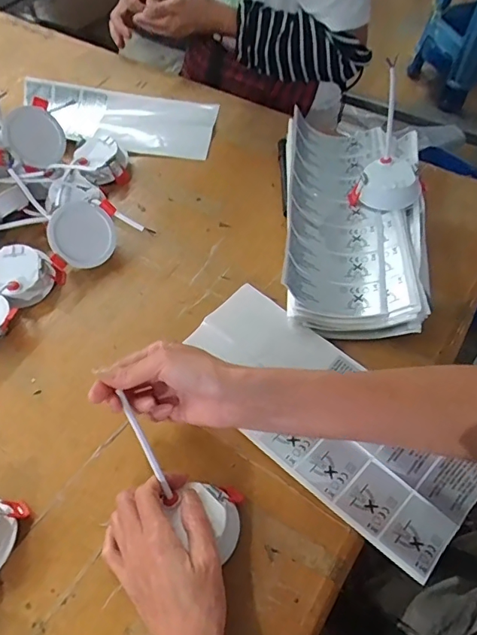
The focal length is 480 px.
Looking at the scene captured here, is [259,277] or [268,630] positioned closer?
[268,630]

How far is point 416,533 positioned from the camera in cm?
38.0

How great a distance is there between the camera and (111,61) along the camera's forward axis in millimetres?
840

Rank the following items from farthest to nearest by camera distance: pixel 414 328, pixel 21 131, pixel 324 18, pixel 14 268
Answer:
pixel 324 18 > pixel 21 131 > pixel 14 268 > pixel 414 328

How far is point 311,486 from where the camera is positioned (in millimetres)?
400

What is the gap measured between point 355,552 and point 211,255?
0.35 m

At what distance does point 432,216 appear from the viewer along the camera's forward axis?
0.57 m

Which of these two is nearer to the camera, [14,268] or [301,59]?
[14,268]

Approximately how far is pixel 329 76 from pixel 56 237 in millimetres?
570

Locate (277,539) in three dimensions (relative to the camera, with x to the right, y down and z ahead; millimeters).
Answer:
(32, 181, 382)

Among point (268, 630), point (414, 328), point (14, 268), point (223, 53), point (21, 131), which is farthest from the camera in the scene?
point (223, 53)

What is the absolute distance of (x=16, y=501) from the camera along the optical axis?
39.9 cm

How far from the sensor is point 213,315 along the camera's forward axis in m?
0.49

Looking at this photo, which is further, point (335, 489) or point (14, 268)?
point (14, 268)

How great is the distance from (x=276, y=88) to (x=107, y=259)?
1.730 ft

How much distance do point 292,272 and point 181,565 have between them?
0.29 m

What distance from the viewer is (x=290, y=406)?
1.196 feet

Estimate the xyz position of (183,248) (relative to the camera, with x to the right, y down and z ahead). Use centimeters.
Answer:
(-6.6, -8.3, 57.4)

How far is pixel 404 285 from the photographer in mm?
483

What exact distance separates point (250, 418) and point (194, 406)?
1.86 inches

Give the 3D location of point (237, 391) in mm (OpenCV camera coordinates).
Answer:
(-1, 56, 359)

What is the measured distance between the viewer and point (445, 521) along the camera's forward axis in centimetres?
38.6

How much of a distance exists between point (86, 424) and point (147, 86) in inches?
22.94
